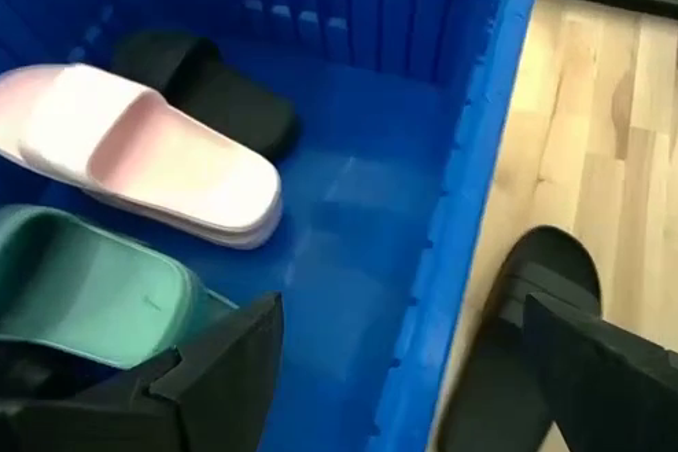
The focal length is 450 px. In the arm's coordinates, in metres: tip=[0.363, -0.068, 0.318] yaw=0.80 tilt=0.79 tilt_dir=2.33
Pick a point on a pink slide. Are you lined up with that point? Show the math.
Pink slide: at (76, 121)
Going straight down, the gripper lands at: (362, 406)
Error right in the picture ≈ -0.230 m
Error up in the picture ≈ 0.199 m
Picture right, in the arm's axes = (cos(yaw), sin(yaw)) = (cos(0.80), sin(0.80)) = (0.697, 0.717)
Picture up, in the arm's axes = (-sin(yaw), cos(yaw)) = (-0.717, 0.697)
Move = error right · picture right + error up · picture up = -0.230 · (0.697, 0.717) + 0.199 · (-0.717, 0.697) = (-0.303, -0.026) m
New position = tip + move = (0.363, -0.068) + (-0.303, -0.026) = (0.060, -0.094) m
Distance to move = √((-0.303)² + (-0.026)²) = 0.304 m
Lined up (within 0.02 m)? 0.304 ≥ 0.02, so no
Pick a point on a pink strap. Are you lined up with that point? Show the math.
Pink strap: at (88, 98)
Going straight down, the gripper lands at: (362, 406)
Error right in the picture ≈ -0.226 m
Error up in the picture ≈ 0.221 m
Picture right, in the arm's axes = (cos(yaw), sin(yaw)) = (cos(0.80), sin(0.80)) = (0.697, 0.717)
Picture up, in the arm's axes = (-sin(yaw), cos(yaw)) = (-0.717, 0.697)
Move = error right · picture right + error up · picture up = -0.226 · (0.697, 0.717) + 0.221 · (-0.717, 0.697) = (-0.316, -0.008) m
New position = tip + move = (0.363, -0.068) + (-0.316, -0.008) = (0.047, -0.076) m
Distance to move = √((-0.316)² + (-0.008)²) = 0.316 m
Lined up (within 0.02 m)? 0.316 ≥ 0.02, so no
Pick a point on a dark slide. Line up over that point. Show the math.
Dark slide: at (164, 58)
Going straight down, the gripper lands at: (362, 406)
Error right in the picture ≈ -0.207 m
Error up in the picture ≈ 0.325 m
Picture right, in the arm's axes = (cos(yaw), sin(yaw)) = (cos(0.80), sin(0.80)) = (0.697, 0.717)
Picture up, in the arm's axes = (-sin(yaw), cos(yaw)) = (-0.717, 0.697)
Move = error right · picture right + error up · picture up = -0.207 · (0.697, 0.717) + 0.325 · (-0.717, 0.697) = (-0.377, 0.078) m
New position = tip + move = (0.363, -0.068) + (-0.377, 0.078) = (-0.014, 0.010) m
Distance to move = √((-0.377)² + 0.078²) = 0.385 m
Lined up before moving (within 0.02 m)? 0.385 ≥ 0.02, so no
